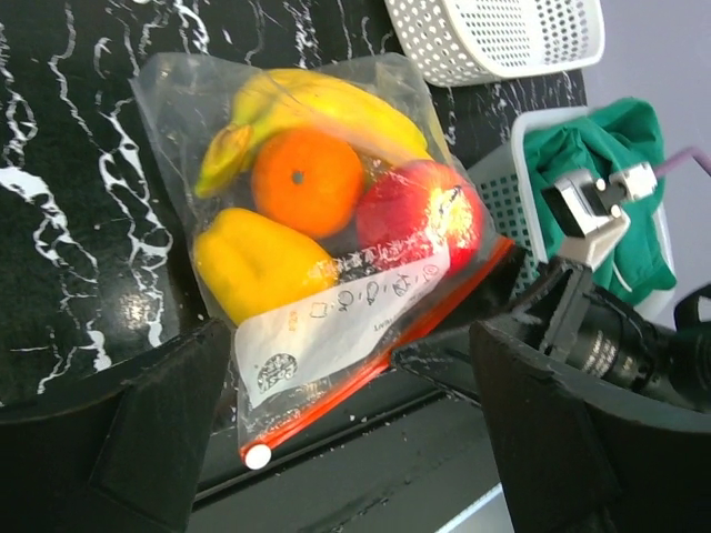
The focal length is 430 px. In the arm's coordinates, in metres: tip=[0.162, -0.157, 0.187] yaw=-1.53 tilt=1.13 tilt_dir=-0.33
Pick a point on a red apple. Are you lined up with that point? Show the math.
Red apple: at (420, 205)
Where the gripper would land if lowered vertically: (188, 324)
Gap right in the image: about 0.088 m
Gap up in the image: about 0.071 m
Image right, in the arm's axes = (cos(yaw), sin(yaw)) = (cos(-1.53), sin(-1.53)) = (0.041, -0.999)
Image up, in the arm's axes = (-sin(yaw), cos(yaw)) = (0.999, 0.041)
Move = gap right * image right + gap up * image up = 0.088 * (0.041, -0.999) + 0.071 * (0.999, 0.041) = (0.075, -0.085) m
Target = tip + move = (0.162, -0.157) + (0.075, -0.085) = (0.237, -0.242) m
Length of the move = sqrt(0.075^2 + (-0.085)^2) = 0.113 m
Lined up (within 0.02 m)? 0.113 >= 0.02, so no
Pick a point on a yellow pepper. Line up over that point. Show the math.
Yellow pepper: at (258, 265)
Where the gripper would land if lowered vertically: (188, 324)
Gap right in the image: about 0.017 m
Gap up in the image: about 0.034 m
Image right, in the arm's axes = (cos(yaw), sin(yaw)) = (cos(-1.53), sin(-1.53)) = (0.041, -0.999)
Image up, in the arm's axes = (-sin(yaw), cos(yaw)) = (0.999, 0.041)
Move = gap right * image right + gap up * image up = 0.017 * (0.041, -0.999) + 0.034 * (0.999, 0.041) = (0.035, -0.016) m
Target = tip + move = (0.162, -0.157) + (0.035, -0.016) = (0.197, -0.173) m
Length of the move = sqrt(0.035^2 + (-0.016)^2) = 0.038 m
Lined up before the move (within 0.02 m)? 0.038 >= 0.02, so no
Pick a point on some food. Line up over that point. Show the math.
Food: at (307, 174)
Where the gripper would land if lowered vertically: (188, 324)
Gap right in the image: about 0.041 m
Gap up in the image: about 0.092 m
Image right, in the arm's axes = (cos(yaw), sin(yaw)) = (cos(-1.53), sin(-1.53)) = (0.041, -0.999)
Image up, in the arm's axes = (-sin(yaw), cos(yaw)) = (0.999, 0.041)
Move = gap right * image right + gap up * image up = 0.041 * (0.041, -0.999) + 0.092 * (0.999, 0.041) = (0.094, -0.037) m
Target = tip + move = (0.162, -0.157) + (0.094, -0.037) = (0.256, -0.194) m
Length of the move = sqrt(0.094^2 + (-0.037)^2) = 0.101 m
Lined up before the move (within 0.02 m)? 0.101 >= 0.02, so no
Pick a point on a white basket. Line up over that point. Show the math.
White basket: at (462, 41)
Where the gripper would land if lowered vertically: (188, 324)
Gap right in the image: about 0.190 m
Gap up in the image: about 0.248 m
Image right, in the arm's axes = (cos(yaw), sin(yaw)) = (cos(-1.53), sin(-1.53)) = (0.041, -0.999)
Image up, in the arm's axes = (-sin(yaw), cos(yaw)) = (0.999, 0.041)
Move = gap right * image right + gap up * image up = 0.190 * (0.041, -0.999) + 0.248 * (0.999, 0.041) = (0.256, -0.180) m
Target = tip + move = (0.162, -0.157) + (0.256, -0.180) = (0.418, -0.337) m
Length of the move = sqrt(0.256^2 + (-0.180)^2) = 0.313 m
Lined up before the move (within 0.02 m)? 0.313 >= 0.02, so no
